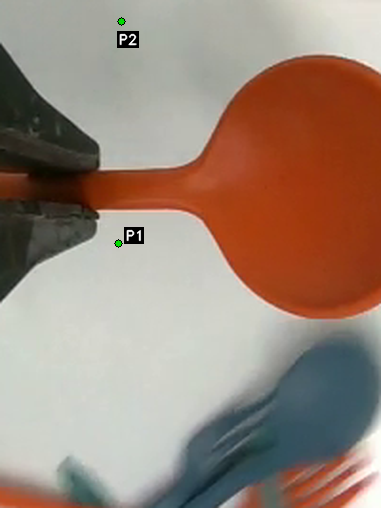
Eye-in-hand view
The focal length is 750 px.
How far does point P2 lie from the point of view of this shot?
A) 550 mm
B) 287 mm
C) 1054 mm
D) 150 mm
B) 287 mm
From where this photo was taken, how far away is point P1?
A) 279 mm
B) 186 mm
A) 279 mm
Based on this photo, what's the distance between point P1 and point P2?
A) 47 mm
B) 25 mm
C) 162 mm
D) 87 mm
D) 87 mm
